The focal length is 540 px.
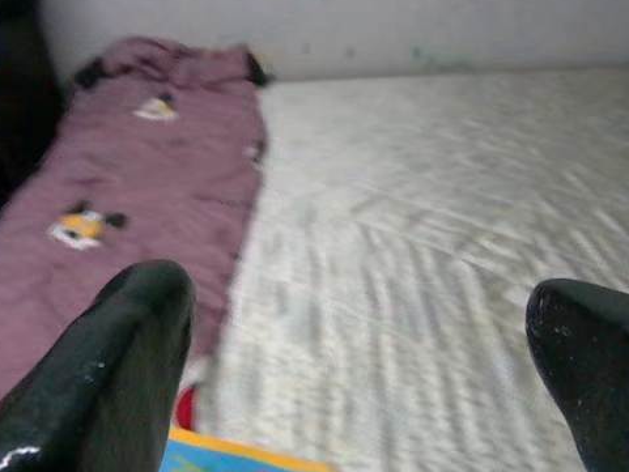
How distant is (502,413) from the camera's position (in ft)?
1.727

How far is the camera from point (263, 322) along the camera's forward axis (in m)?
0.662

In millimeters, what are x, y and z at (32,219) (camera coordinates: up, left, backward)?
(26, 459, -882)

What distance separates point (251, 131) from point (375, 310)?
1.898 ft

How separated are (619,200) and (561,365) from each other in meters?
0.910

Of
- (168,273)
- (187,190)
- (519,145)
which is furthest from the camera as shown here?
(519,145)

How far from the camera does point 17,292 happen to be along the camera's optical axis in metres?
0.717

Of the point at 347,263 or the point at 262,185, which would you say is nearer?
the point at 347,263

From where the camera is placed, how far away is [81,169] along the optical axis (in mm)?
1006

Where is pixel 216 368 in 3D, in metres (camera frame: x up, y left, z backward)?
(-0.149, 0.110, -0.598)

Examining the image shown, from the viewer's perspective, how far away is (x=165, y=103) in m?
1.211

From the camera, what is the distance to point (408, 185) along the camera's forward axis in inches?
37.36

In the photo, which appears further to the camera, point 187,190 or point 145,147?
point 145,147

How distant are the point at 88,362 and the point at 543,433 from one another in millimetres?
536

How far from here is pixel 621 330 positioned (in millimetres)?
72

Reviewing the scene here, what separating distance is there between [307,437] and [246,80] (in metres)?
1.029

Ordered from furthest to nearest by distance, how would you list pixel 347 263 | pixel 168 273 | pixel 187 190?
1. pixel 187 190
2. pixel 347 263
3. pixel 168 273

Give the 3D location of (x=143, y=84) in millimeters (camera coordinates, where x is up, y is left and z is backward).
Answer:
(360, 409, -1306)

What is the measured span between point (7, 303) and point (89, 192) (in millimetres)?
300

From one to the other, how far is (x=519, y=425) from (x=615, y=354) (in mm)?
499

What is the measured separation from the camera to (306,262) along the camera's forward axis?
0.767m

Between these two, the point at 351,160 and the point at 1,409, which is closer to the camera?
the point at 1,409

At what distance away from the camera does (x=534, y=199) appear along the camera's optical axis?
34.73 inches
